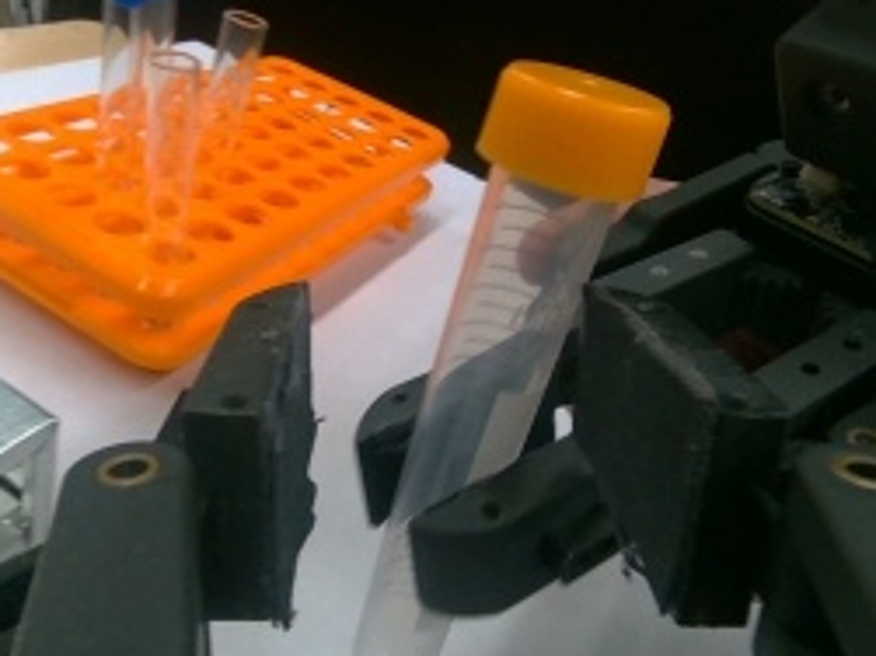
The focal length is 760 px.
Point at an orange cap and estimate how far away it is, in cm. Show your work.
Pixel: (574, 134)
Edge pixels: (489, 104), (655, 159)
Size in the image = √((655 − 489)² + (159 − 104)²) = 175 px
Real size ≈ 2.1 cm
Distance from the camera = focal length × real size / size in the image = 760 × 2.1 / 175 = 9.1 cm
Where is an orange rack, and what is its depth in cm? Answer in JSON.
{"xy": [315, 183], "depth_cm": 33.2}
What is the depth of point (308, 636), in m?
0.213
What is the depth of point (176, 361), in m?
0.264
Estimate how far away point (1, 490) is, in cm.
15.1
